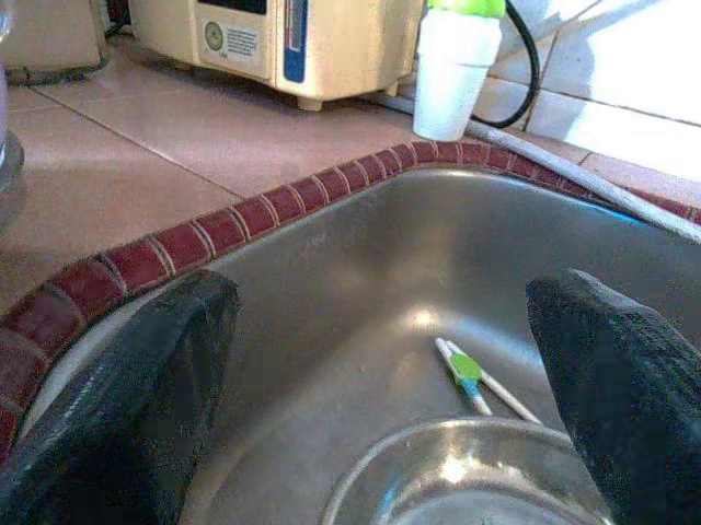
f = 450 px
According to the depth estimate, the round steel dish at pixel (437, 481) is 21 cm from the camera.
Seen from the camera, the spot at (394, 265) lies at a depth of 31 cm.
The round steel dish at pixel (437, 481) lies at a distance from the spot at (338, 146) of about 20 cm.
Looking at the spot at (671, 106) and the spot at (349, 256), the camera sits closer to the spot at (349, 256).
